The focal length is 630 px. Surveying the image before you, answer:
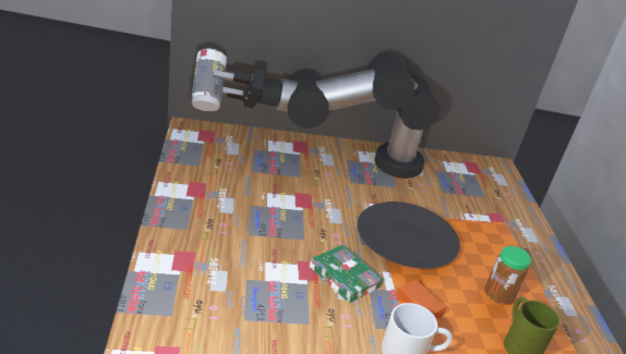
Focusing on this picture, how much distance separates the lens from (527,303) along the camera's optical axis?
1.150 metres

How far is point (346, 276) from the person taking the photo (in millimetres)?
1234

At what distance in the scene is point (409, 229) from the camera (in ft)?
4.703

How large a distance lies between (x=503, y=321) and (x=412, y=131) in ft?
1.810

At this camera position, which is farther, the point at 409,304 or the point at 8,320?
the point at 8,320

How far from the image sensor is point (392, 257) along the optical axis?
1323mm

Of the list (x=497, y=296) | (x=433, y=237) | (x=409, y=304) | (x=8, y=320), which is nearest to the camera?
(x=409, y=304)

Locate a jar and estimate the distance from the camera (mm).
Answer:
(507, 275), 1224 mm

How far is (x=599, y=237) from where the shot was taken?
1.612m

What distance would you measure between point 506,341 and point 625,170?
25.67 inches

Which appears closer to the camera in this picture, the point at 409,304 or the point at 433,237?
the point at 409,304

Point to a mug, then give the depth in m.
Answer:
(407, 345), 1.061 m

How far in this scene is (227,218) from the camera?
1.369 metres

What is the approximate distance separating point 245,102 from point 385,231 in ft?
1.523

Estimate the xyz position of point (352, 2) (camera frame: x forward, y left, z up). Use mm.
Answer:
(1543, -98, 427)

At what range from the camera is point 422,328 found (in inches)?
44.40

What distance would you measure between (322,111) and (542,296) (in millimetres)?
660

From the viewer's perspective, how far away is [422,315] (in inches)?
44.02

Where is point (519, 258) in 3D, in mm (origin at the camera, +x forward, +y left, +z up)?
(1224, -414, -164)
